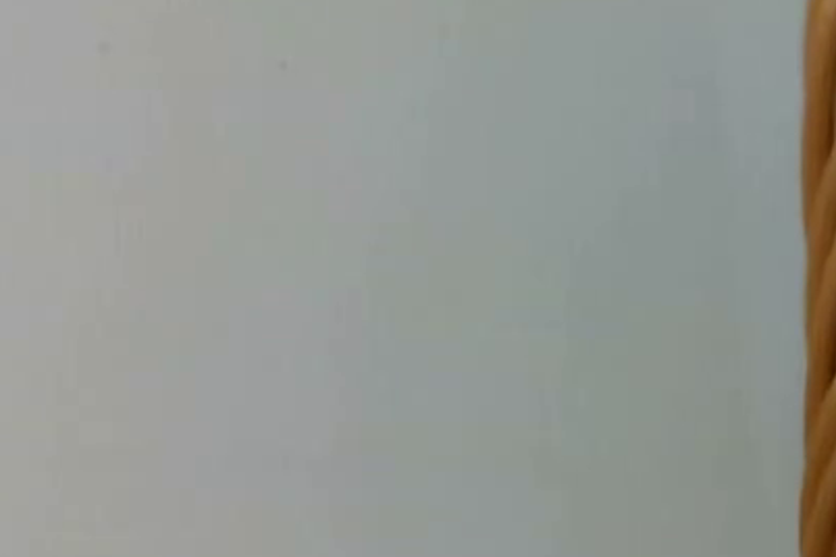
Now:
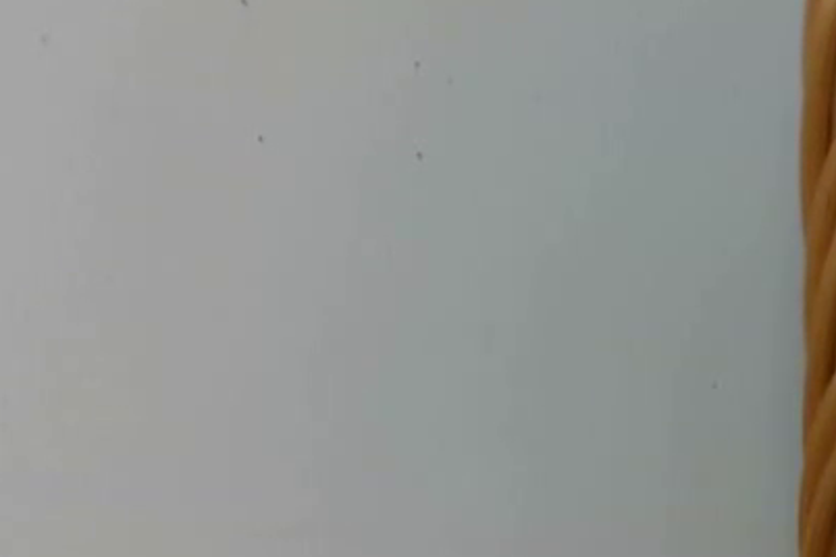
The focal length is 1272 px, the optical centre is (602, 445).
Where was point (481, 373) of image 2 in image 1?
[330, 318]
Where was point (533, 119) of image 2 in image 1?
[382, 50]
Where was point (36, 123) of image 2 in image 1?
out of view
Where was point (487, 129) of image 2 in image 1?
[330, 62]
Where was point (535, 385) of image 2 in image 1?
[391, 331]
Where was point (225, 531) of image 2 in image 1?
[49, 483]
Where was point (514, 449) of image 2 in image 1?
[369, 398]
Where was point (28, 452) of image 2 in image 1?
out of view
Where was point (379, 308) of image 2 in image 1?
[213, 251]
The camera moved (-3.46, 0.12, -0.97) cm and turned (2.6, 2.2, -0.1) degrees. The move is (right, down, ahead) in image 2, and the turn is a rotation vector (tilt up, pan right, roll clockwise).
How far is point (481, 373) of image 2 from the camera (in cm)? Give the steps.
In image 1: (330, 318)
Lens distortion: small
With the camera's turn undone = (330, 318) rotated by (-2.6, -2.2, 0.1) degrees = (280, 375)
Parallax in x = 280 - 481 = -201 px
Pixels from centre = 280 - 602 = -322 px
Depth = (focal length * move right - pixels from centre * move ahead) / parallax = (1272 * (-3.46) - (-322) * (-0.97)) / (-201) = (-4401.12 - 312.34) / (-201) = -4713.46 / (-201) = 23.5 cm
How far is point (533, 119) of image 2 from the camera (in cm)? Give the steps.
In image 1: (382, 50)
Lens distortion: small
With the camera's turn undone = (382, 50) rotated by (-2.6, -2.2, 0.1) degrees = (335, 109)
Parallax in x = 335 - 533 = -198 px
Pixels from centre = 335 - 602 = -267 px
Depth = (focal length * move right - pixels from centre * move ahead) / parallax = (1272 * (-3.46) - (-267) * (-0.97)) / (-198) = (-4401.12 - 258.99) / (-198) = -4660.11 / (-198) = 23.5 cm
